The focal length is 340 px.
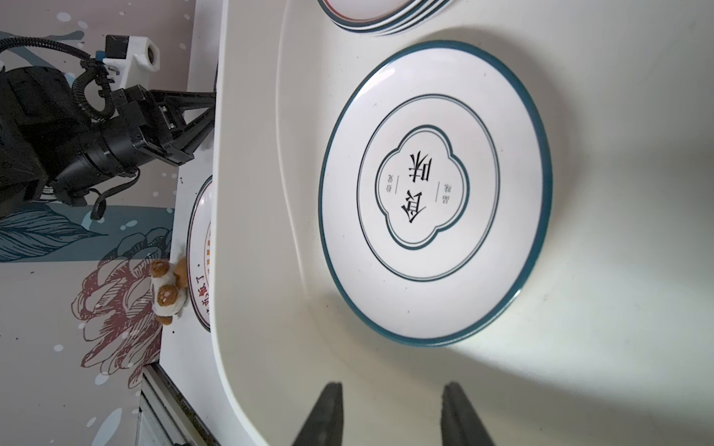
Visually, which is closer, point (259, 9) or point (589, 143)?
point (589, 143)

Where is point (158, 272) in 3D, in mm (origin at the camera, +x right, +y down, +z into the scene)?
(-278, 64, 515)

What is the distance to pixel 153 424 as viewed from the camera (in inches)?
24.28

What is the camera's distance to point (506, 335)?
0.183 m

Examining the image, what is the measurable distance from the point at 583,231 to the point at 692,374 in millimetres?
67

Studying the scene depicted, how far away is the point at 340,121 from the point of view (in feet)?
0.865

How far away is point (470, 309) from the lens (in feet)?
0.598

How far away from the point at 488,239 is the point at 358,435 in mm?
133

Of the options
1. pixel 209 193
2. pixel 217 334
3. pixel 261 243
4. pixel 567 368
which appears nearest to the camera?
pixel 567 368

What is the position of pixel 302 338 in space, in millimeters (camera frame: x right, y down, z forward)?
(-41, 85, 277)

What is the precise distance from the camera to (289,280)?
0.935 ft

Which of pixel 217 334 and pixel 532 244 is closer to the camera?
pixel 532 244

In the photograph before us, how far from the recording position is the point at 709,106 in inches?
4.82

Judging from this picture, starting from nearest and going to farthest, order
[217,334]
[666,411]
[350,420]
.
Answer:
[666,411] → [350,420] → [217,334]

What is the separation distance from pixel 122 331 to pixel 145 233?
0.162 meters

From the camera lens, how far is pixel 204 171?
1.689 ft

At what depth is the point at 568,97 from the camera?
16.0cm

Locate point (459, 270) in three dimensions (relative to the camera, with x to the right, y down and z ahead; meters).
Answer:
(0.062, 0.026, 0.195)

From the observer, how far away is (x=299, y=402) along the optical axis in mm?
230

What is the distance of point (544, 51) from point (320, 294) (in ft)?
0.754

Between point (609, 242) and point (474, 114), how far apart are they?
94 millimetres

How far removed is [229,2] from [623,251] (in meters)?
0.293
